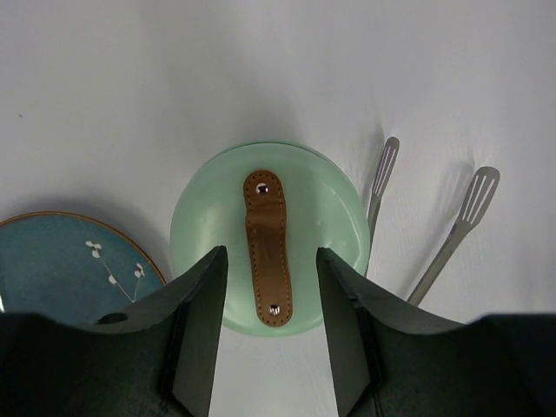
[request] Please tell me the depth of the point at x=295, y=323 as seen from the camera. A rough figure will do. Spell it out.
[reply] Eighteen centimetres.
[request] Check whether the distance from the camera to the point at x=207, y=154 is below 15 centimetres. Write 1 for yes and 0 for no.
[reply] 0
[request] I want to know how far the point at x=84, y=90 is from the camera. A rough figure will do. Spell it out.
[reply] Thirty-one centimetres.
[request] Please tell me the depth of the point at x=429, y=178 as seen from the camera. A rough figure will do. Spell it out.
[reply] Thirty-two centimetres.
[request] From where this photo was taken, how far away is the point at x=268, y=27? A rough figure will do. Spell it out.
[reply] Thirty centimetres.
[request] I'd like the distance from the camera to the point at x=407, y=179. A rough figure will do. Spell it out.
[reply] Thirty-two centimetres.
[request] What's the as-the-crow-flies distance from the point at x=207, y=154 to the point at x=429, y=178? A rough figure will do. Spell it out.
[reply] Twenty-one centimetres.
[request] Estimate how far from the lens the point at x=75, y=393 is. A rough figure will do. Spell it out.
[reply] Four centimetres.
